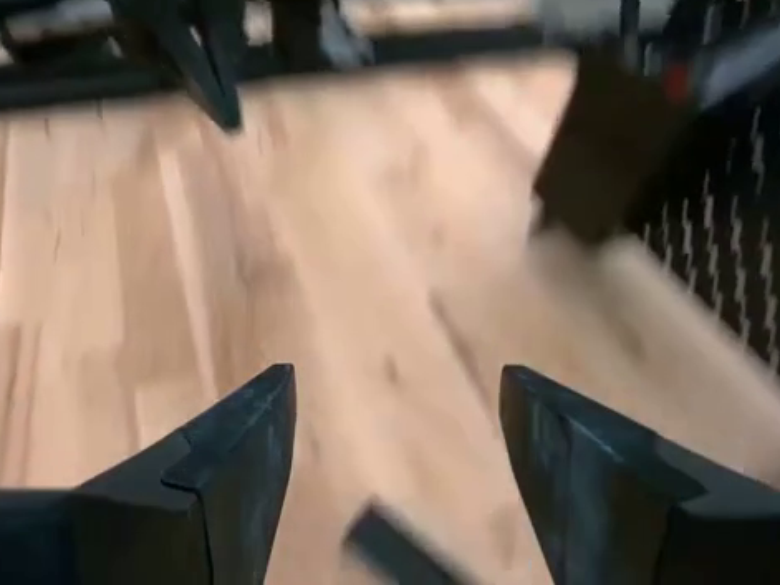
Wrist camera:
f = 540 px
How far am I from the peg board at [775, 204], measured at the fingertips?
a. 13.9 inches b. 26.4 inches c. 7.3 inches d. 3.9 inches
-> a
